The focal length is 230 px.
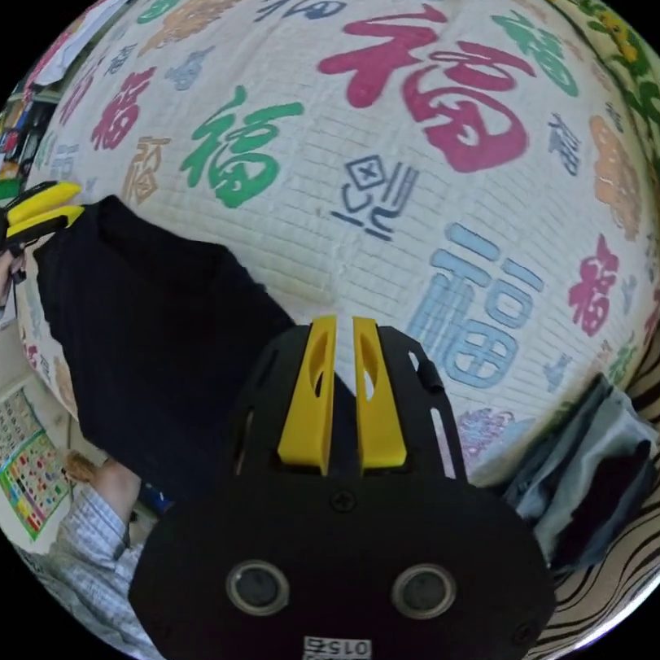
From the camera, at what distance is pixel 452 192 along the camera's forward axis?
0.485 feet

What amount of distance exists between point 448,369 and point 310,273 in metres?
0.157

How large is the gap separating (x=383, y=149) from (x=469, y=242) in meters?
0.103

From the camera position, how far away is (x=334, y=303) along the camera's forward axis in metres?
0.189

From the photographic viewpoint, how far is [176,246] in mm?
178

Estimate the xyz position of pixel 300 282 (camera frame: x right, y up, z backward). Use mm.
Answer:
(-25, 39, -186)

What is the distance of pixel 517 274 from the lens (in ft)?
0.539

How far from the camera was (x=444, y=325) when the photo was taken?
187 mm

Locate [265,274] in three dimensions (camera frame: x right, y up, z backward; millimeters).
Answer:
(-54, 46, -186)

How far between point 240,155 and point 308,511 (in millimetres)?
227

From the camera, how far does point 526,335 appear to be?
0.183 meters

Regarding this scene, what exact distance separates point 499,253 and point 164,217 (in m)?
0.313

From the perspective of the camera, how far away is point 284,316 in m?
0.191

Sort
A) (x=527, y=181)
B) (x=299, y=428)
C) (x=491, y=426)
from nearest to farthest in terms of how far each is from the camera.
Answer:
(x=299, y=428)
(x=527, y=181)
(x=491, y=426)

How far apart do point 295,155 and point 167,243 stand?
140mm

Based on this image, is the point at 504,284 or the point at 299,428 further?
the point at 504,284

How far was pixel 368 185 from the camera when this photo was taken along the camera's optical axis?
0.504 feet

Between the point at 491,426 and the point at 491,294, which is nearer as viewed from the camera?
the point at 491,294

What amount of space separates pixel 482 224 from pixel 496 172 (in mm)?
52

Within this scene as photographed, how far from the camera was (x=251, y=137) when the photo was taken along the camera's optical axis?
0.475 feet

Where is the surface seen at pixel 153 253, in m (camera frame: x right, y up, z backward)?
(-0.172, 0.072, -0.178)

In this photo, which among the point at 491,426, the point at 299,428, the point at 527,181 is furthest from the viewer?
the point at 491,426

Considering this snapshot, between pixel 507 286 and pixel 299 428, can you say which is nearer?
pixel 299 428
